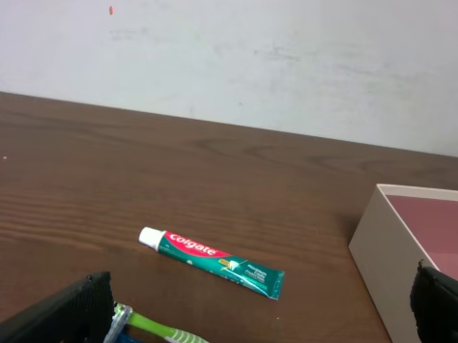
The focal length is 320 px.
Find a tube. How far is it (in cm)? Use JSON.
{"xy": [259, 278], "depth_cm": 29.6}
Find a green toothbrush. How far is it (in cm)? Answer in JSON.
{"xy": [150, 327], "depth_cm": 24.1}
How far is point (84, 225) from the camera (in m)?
0.328
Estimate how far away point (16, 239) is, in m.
0.297
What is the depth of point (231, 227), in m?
0.364
